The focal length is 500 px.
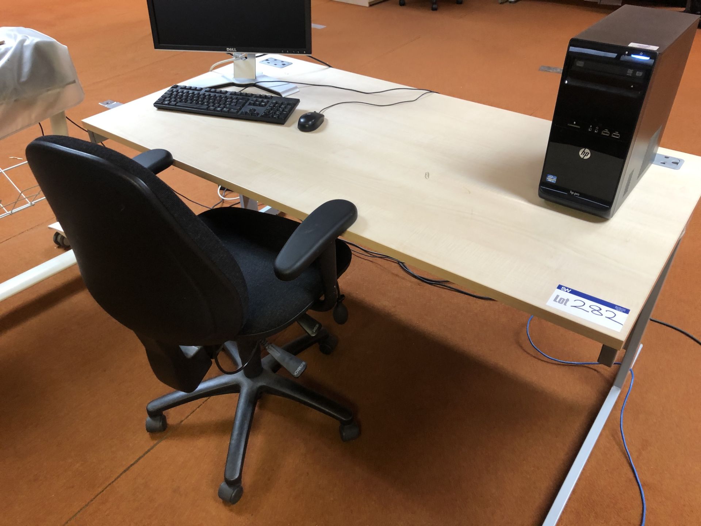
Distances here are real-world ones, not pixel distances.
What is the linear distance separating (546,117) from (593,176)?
7.43ft

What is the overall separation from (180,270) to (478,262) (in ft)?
1.76

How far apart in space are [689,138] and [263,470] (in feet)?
9.30

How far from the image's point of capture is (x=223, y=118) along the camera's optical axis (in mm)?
1476

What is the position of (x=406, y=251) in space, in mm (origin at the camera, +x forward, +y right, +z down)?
(965, 107, -21)

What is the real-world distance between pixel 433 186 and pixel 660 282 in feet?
2.11

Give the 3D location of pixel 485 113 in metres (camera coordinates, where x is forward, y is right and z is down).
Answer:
(1.48, 0.40, -0.44)

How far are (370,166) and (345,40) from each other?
11.3 feet

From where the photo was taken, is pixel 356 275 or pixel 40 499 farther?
pixel 356 275

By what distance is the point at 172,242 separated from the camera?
82 cm

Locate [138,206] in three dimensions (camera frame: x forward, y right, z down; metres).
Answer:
(0.77, -0.33, -0.09)

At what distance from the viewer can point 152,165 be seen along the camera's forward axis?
122 centimetres

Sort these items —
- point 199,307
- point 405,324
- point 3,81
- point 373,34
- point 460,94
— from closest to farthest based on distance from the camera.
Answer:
point 199,307
point 3,81
point 405,324
point 460,94
point 373,34

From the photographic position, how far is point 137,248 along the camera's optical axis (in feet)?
2.78

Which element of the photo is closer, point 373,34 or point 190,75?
point 190,75

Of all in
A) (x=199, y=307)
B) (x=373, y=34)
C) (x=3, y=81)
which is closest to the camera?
(x=199, y=307)

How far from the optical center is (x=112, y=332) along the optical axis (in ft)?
5.92

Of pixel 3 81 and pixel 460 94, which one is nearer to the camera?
pixel 3 81

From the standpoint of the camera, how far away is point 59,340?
5.83 ft

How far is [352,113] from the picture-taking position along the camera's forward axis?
150 cm

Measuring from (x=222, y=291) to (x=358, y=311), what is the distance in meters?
1.00

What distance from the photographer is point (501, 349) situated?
68.4 inches

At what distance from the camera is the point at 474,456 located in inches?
56.8
